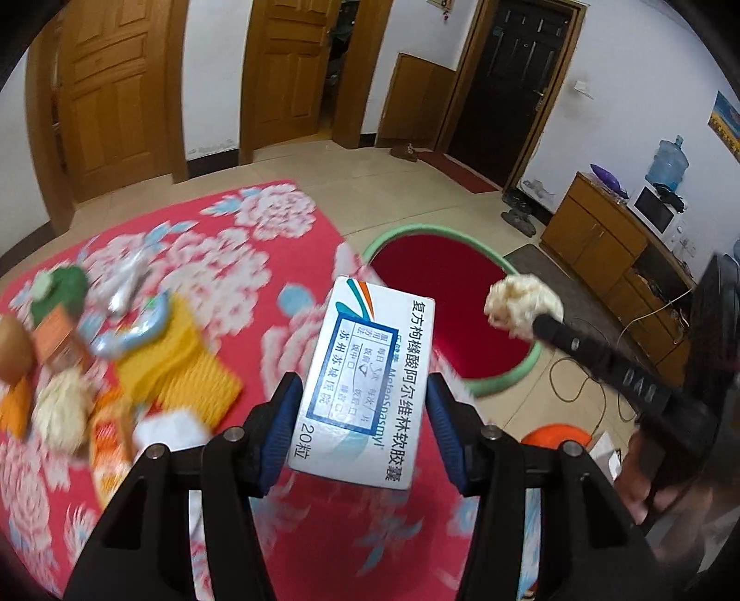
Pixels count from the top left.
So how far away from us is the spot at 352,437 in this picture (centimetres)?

I'd say 9.7 centimetres.

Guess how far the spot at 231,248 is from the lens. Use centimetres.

Approximately 28.3 centimetres.

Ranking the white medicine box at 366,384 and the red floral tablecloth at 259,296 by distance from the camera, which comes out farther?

Looks like the red floral tablecloth.

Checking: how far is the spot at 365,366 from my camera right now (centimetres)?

Around 11.3 centimetres.

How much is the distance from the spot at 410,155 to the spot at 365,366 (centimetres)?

That's roughly 235.1 centimetres.

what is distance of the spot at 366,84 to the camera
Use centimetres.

Its depth is about 164.7 centimetres.

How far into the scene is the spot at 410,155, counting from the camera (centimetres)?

Close to 206.9 centimetres.

